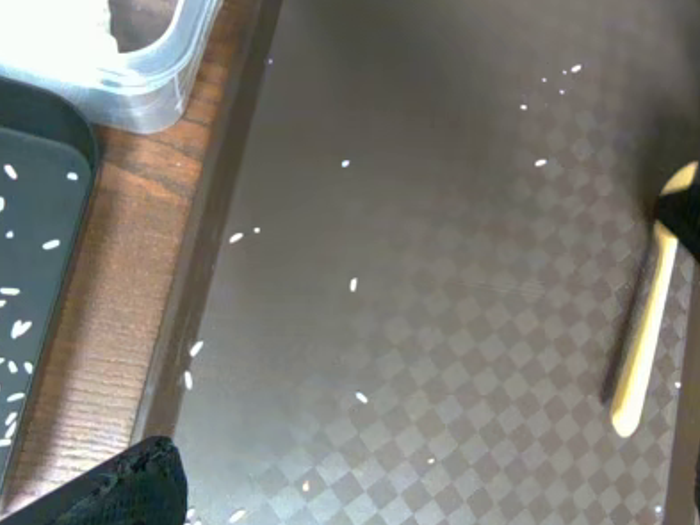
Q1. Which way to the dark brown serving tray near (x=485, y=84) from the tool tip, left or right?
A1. Going by the photo, right.

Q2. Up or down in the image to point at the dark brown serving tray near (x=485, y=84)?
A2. Head up to aim at the dark brown serving tray near (x=485, y=84).

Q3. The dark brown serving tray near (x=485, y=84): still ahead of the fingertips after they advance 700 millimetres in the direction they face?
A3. No

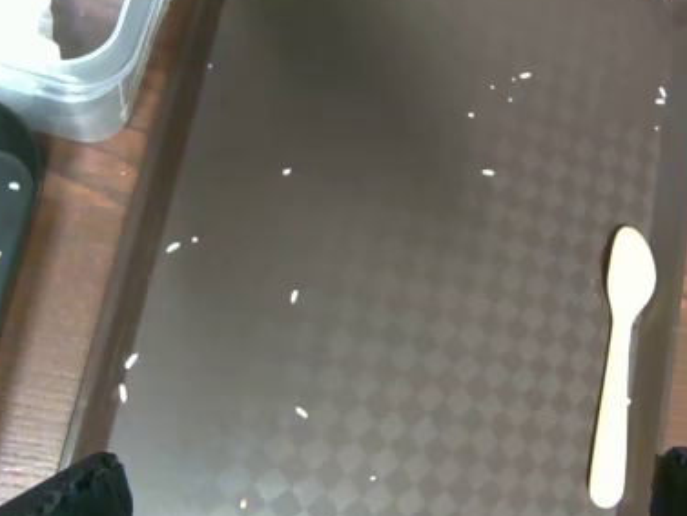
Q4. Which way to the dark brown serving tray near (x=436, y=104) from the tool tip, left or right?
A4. Going by the photo, right.

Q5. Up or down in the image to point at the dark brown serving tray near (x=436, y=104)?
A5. Head up to aim at the dark brown serving tray near (x=436, y=104).

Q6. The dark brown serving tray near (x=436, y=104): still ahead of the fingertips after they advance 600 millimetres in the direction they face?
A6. No

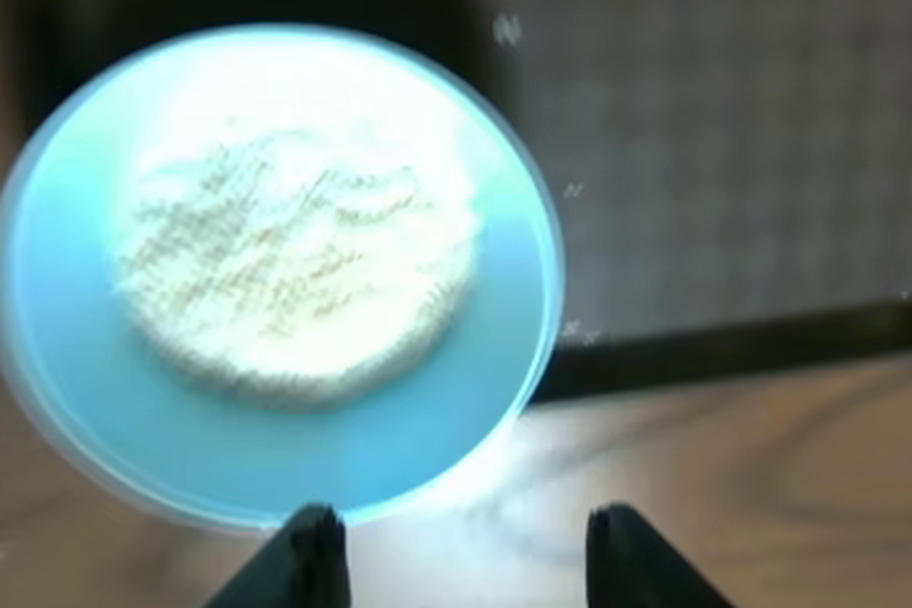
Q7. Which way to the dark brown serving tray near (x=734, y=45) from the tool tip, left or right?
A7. Going by the photo, right.

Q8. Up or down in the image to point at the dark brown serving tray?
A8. Head up to aim at the dark brown serving tray.

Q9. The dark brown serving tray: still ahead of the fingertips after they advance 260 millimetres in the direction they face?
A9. No

